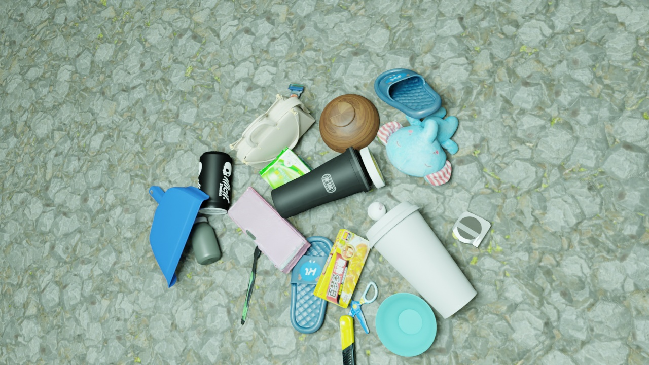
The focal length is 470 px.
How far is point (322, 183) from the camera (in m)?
0.980
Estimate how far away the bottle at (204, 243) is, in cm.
113.2
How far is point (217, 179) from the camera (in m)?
1.111
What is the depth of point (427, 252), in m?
0.865
